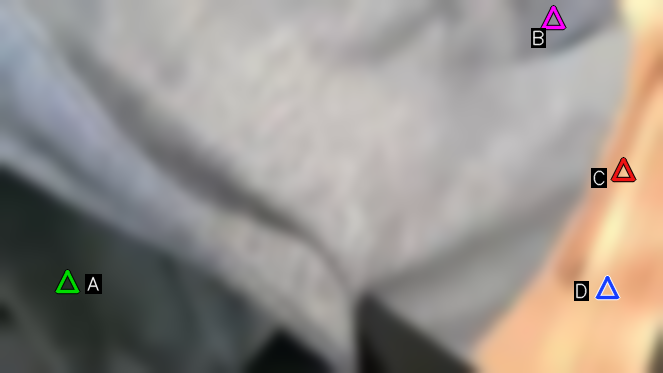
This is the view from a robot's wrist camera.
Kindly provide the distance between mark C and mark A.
It's about 28.0 centimetres.

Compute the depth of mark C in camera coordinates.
Roughly 32.7 centimetres from the viewpoint.

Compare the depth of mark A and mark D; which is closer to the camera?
Mark A, it seems.

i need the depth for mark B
About 26.9 centimetres.

